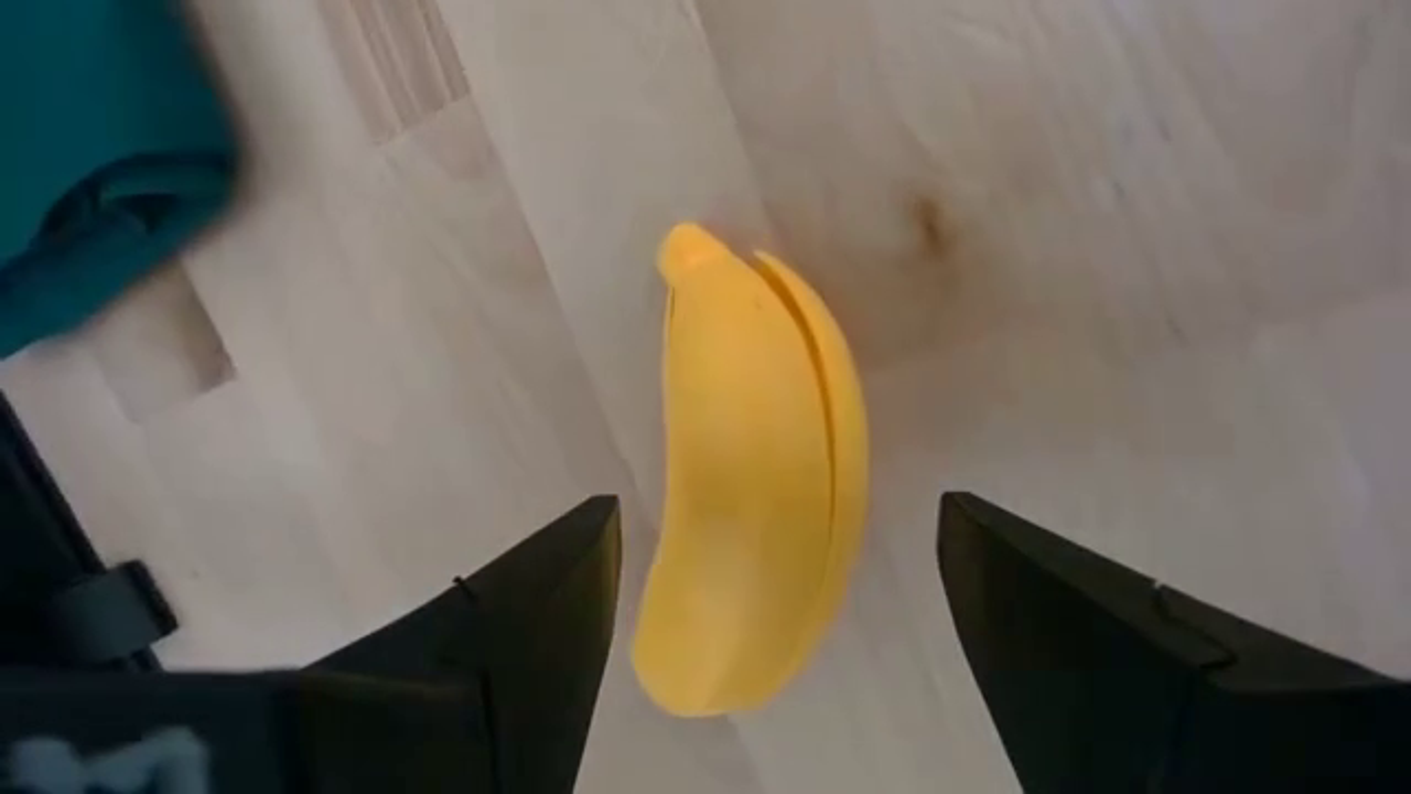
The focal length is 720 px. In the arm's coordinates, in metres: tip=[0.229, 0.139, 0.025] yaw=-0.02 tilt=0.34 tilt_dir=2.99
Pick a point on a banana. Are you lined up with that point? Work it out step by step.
Banana: at (746, 497)
Going straight down, the gripper lands at: (798, 488)
Gap right in the image ≈ -0.009 m
Gap up in the image ≈ -0.002 m
Image right, in the arm's axes = (cos(yaw), sin(yaw)) = (cos(-0.02), sin(-0.02)) = (1.000, -0.020)
Image up, in the arm's axes = (-sin(yaw), cos(yaw)) = (0.020, 1.000)
Move = gap right * image right + gap up * image up = -0.009 * (1.000, -0.020) + (-0.002) * (0.020, 1.000) = (-0.009, -0.002) m
Goal = tip + move = (0.229, 0.139) + (-0.009, -0.002) = (0.220, 0.137) m
Length of the move = sqrt((-0.009)^2 + (-0.002)^2) = 0.009 m
Lined up (within 0.02 m)? 0.009 < 0.02, so yes
